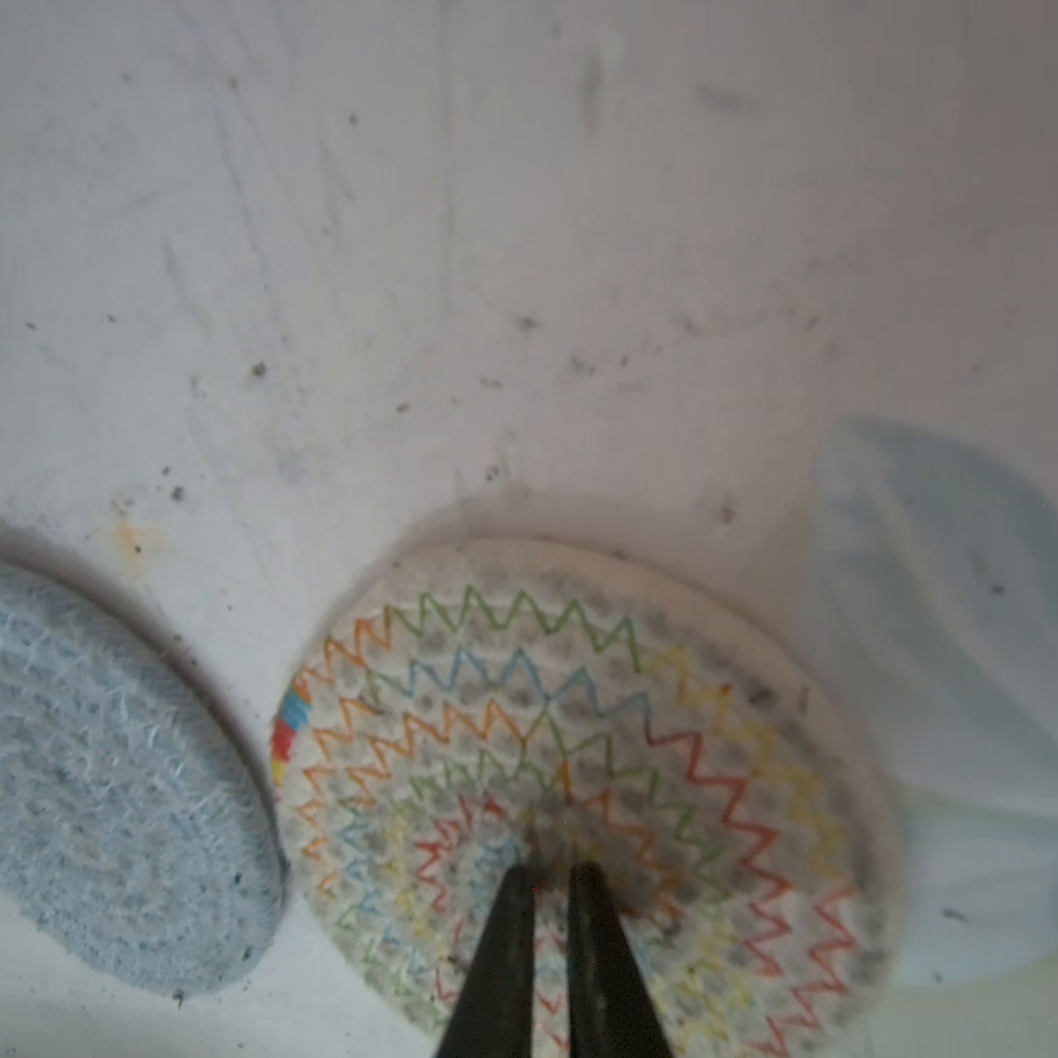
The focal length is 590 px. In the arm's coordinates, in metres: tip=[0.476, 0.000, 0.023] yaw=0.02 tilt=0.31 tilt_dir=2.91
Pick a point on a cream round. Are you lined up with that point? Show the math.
Cream round: at (570, 713)
Going straight down, the gripper lands at: (546, 885)
Offset right in the image ≈ 0.003 m
Offset up in the image ≈ 0.031 m
Image right, in the arm's axes = (cos(yaw), sin(yaw)) = (cos(0.02), sin(0.02)) = (1.000, 0.020)
Image up, in the arm's axes = (-sin(yaw), cos(yaw)) = (-0.020, 1.000)
Move = offset right × image right + offset up × image up = 0.003 × (1.000, 0.020) + 0.031 × (-0.020, 1.000) = (0.002, 0.031) m
Target = tip + move = (0.476, 0.000) + (0.002, 0.031) = (0.478, 0.031) m
Length of the move = √(0.002² + 0.031²) = 0.031 m
Lined up (within 0.02 m)? 0.031 ≥ 0.02, so no
